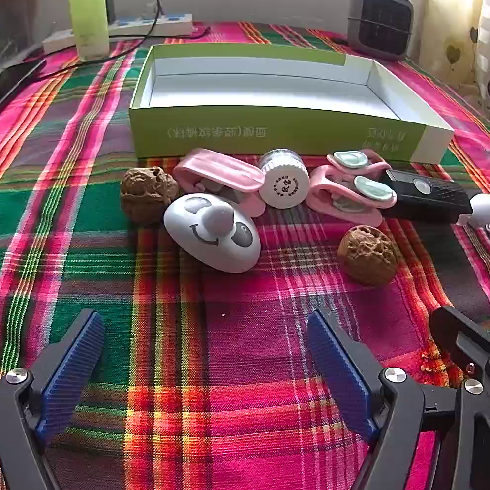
Is the horizontal gap from the power strip to the right edge bigger than half the image width?
yes
If a reach ended at the green bottle @ (x=87, y=9) instead of the white smiley egg toy, which way must the arm go to fix it, right or left?
right
After a left-right mirror of this image, would the power strip sit in the right or left half?
right
Suppose this photo were printed on window glass so it reads correctly from indoors. Seen from outdoors, is the white smiley egg toy to the left or right of the green bottle @ (x=87, y=9)?
left
Printing this photo line by line beginning at the top, would the green bottle @ (x=87, y=9) start printing later than the white smiley egg toy?
no
